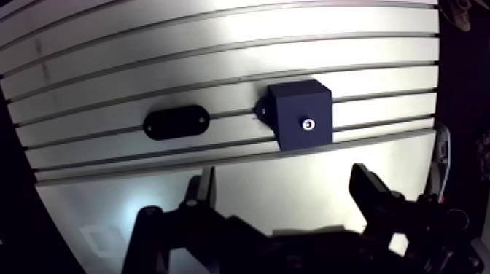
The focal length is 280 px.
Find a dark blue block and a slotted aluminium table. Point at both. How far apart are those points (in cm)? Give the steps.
Dark blue block: pixel (299, 116), depth ≈ 35.2 cm
Slotted aluminium table: pixel (218, 44), depth ≈ 37.7 cm
Difference in the image plane ≈ 14.8 cm
Depth difference = 37.7 - 35.2 = 2.5 cm
Total distance = √(difference in the image plane² + depth difference²) = √(14.8² + 2.5²) = 15.0 cm
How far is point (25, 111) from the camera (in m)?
0.41
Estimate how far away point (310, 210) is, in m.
0.49
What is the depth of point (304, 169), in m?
0.46
